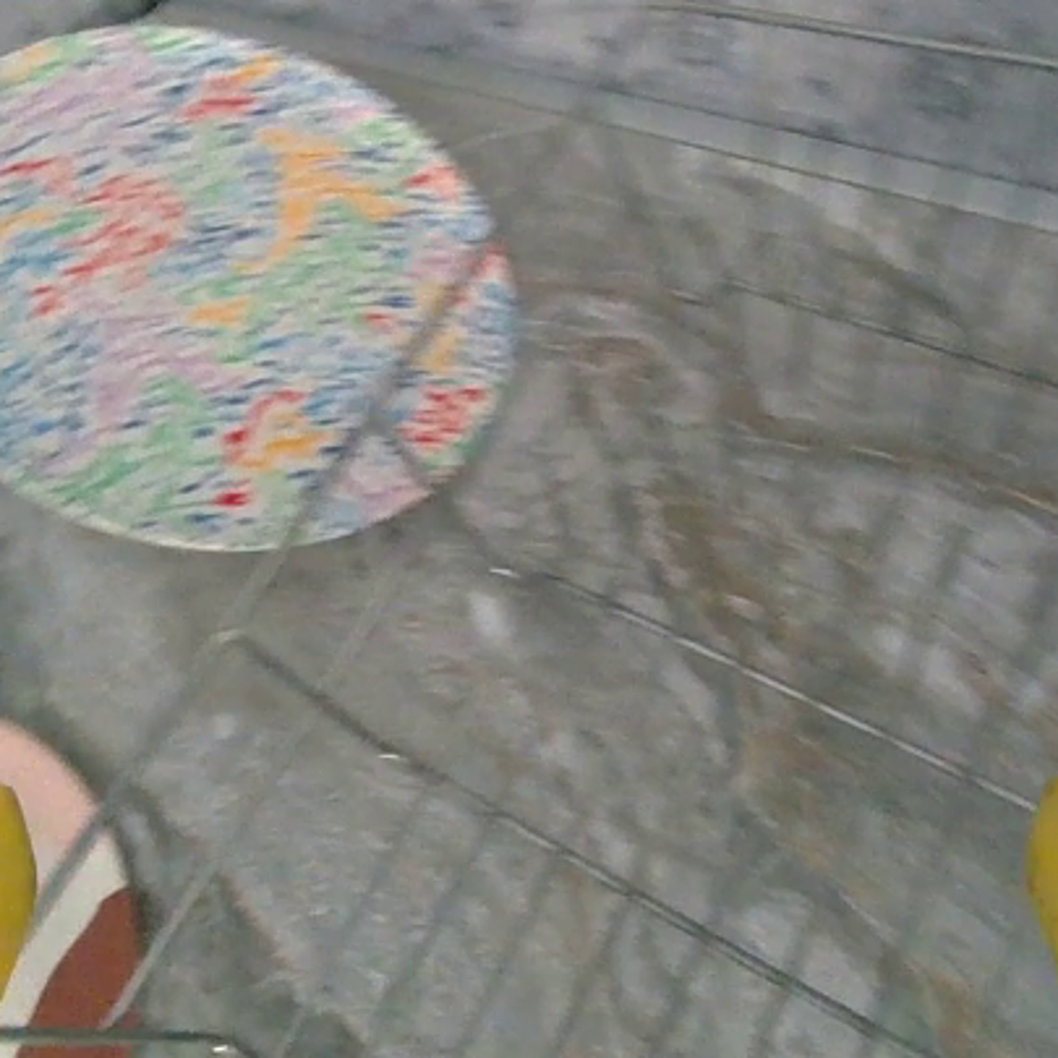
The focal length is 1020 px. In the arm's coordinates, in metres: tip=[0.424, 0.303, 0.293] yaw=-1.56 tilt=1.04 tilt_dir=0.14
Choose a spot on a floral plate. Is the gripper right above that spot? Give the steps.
Floral plate: at (184, 239)
Where the gripper would land: (725, 1025)
Gap right in the image ≈ -0.183 m
Gap up in the image ≈ 0.289 m
Image right, in the arm's axes = (cos(yaw), sin(yaw)) = (cos(-1.56), sin(-1.56)) = (0.011, -1.000)
Image up, in the arm's axes = (-sin(yaw), cos(yaw)) = (1.000, 0.011)
Move = gap right * image right + gap up * image up = -0.183 * (0.011, -1.000) + 0.289 * (1.000, 0.011) = (0.287, 0.186) m
Goal = tip + move = (0.424, 0.303) + (0.287, 0.186) = (0.711, 0.489) m
Length of the move = sqrt(0.287^2 + 0.186^2) = 0.342 m
Lined up (within 0.02 m)? 0.342 >= 0.02, so no
